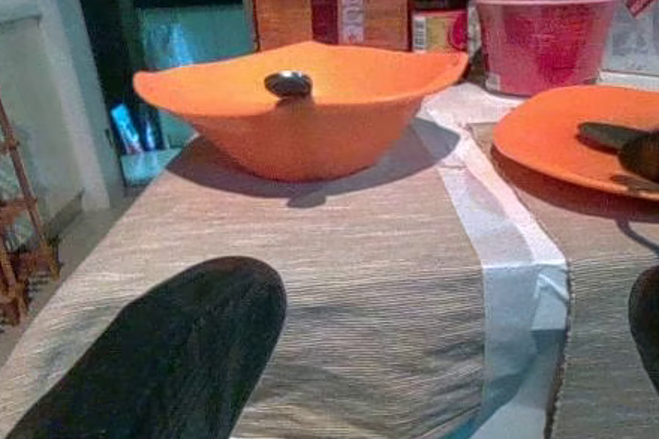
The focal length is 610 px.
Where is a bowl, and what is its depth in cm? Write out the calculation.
Location: (544, 41)
Opposite edges: (484, 47), (605, 40)
Size in pixels = sqrt((605 - 484)**2 + (47 - 40)**2) = 121 px
Real size ~ 10.1 cm
Distance from the camera = focal length * real size / size in pixels = 610 * 10.1 / 121 = 50.9 cm
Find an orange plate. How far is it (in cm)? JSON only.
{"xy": [535, 137], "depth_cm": 38.7}
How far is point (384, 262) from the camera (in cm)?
26.2
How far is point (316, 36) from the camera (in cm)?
60.9
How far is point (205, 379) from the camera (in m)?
0.07
